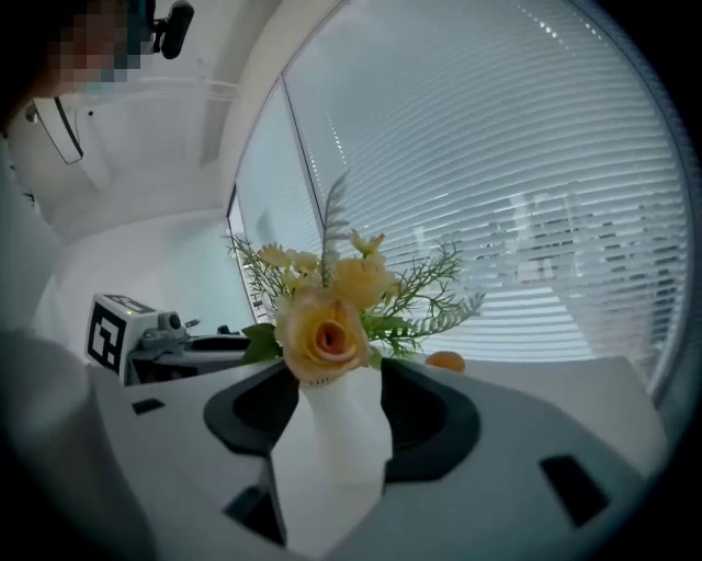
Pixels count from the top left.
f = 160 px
Query: At what distance from the camera does the point at (x=443, y=344) appear? Answer in a sentence.
Result: As far as I can tell, the point at (x=443, y=344) is 0.451m from the camera.
Query: distance from the point at (x=443, y=344) to the point at (x=466, y=160)? Answer in a sentence.
Result: The 3D distance between the point at (x=443, y=344) and the point at (x=466, y=160) comes to 0.506m.
Query: I'd like the distance from the camera to the point at (x=230, y=231). Answer in a sentence.
Result: The estimated depth of the point at (x=230, y=231) from the camera is 2.080m.
